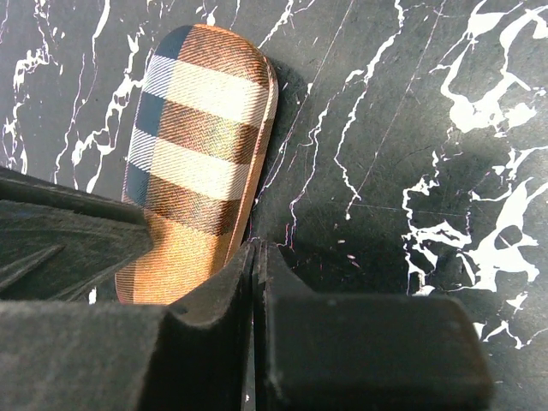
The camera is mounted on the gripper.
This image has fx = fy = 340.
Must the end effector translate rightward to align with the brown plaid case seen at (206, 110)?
No.
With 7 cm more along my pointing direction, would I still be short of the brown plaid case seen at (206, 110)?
No.
